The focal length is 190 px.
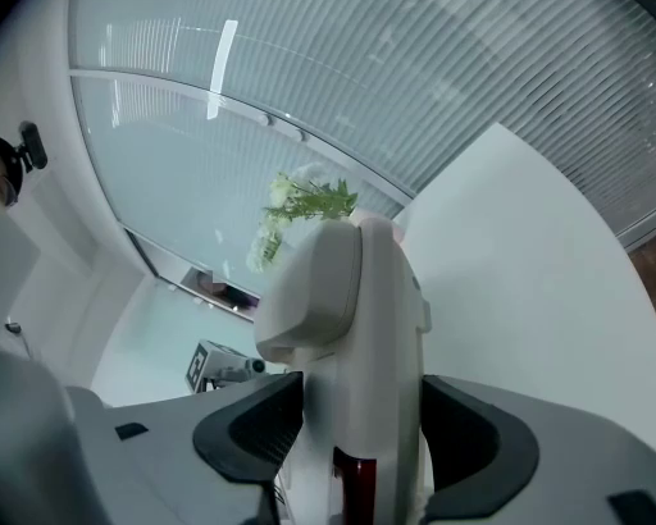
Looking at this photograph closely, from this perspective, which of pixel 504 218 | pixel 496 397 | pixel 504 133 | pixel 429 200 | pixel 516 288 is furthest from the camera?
pixel 429 200

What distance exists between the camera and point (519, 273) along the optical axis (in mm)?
130

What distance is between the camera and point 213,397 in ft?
0.217

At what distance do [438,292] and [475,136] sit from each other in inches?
15.62

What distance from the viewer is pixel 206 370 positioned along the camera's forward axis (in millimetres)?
189

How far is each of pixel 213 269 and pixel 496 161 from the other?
136.8 cm

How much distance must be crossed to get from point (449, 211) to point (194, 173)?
0.835 m

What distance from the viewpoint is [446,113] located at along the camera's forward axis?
0.323m

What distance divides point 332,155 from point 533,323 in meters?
0.519

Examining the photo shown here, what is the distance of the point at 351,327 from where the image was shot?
2.95 inches

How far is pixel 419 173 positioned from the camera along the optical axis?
0.453 metres

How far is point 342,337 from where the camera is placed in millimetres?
79

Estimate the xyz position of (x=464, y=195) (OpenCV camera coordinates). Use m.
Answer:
(0.219, -0.116, 0.262)

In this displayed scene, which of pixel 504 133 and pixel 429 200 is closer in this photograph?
pixel 504 133

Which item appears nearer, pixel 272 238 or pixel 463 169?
pixel 463 169

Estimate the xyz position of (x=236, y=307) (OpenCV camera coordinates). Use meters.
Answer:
(-0.749, 0.356, 1.501)

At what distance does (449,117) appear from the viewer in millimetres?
327

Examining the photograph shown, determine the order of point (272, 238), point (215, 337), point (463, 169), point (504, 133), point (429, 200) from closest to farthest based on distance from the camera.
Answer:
point (504, 133) → point (463, 169) → point (429, 200) → point (272, 238) → point (215, 337)

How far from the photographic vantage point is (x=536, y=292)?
4.22 inches

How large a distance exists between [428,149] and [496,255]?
1.195 feet

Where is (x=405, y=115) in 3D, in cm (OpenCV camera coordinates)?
(16.3, -33.9, 36.3)

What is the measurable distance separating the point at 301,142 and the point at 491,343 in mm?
561

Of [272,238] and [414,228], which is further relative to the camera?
[272,238]
